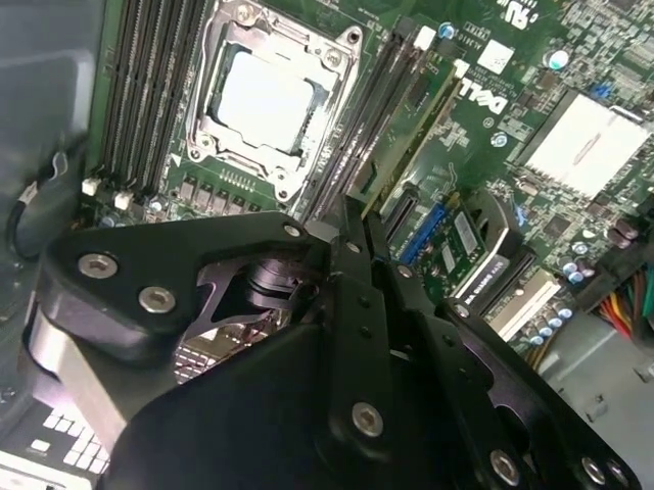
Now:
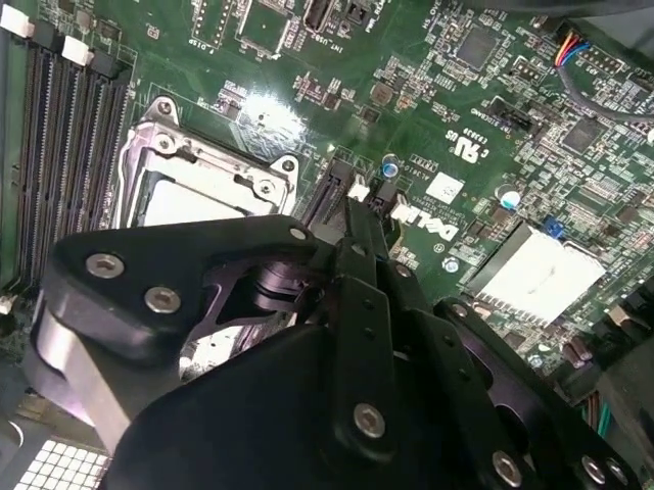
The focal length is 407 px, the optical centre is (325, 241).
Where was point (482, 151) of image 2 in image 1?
[532, 16]
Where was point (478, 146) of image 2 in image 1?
[528, 10]
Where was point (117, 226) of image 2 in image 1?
[194, 109]
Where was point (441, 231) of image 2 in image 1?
[491, 103]
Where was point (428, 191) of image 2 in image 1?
[480, 61]
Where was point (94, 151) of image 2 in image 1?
[181, 29]
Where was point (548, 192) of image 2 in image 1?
[593, 57]
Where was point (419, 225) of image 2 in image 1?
[470, 98]
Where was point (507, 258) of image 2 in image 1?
[552, 128]
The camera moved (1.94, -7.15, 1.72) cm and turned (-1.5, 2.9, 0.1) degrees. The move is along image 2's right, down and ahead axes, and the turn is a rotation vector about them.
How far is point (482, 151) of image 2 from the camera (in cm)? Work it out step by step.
Same point in image 1: (532, 16)
Lens distortion: small
Without the rotation = (532, 16) rotated by (1.5, -2.9, -0.1) degrees = (509, 7)
Disparity in y = 7 − 151 = -144 px
Pixels from centre = 7 − 241 = -234 px
Depth = (focal length × move down − pixels from centre × move ahead) ÷ disparity = (407 × (-7.15) − (-234) × 1.72) ÷ (-144) = (-2910.05 − (-402.48)) ÷ (-144) = -2507.57 ÷ (-144) = 17.4 cm
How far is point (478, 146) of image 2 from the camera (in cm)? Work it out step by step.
Same point in image 1: (528, 10)
Lens distortion: small
Without the rotation = (528, 10) rotated by (1.5, -2.9, -0.1) degrees = (505, 1)
Disparity in y = 1 − 146 = -145 px
Pixels from centre = 1 − 241 = -240 px
Depth = (focal length × move down − pixels from centre × move ahead) ÷ disparity = (407 × (-7.15) − (-240) × 1.72) ÷ (-145) = (-2910.05 − (-412.8)) ÷ (-145) = -2497.25 ÷ (-145) = 17.2 cm
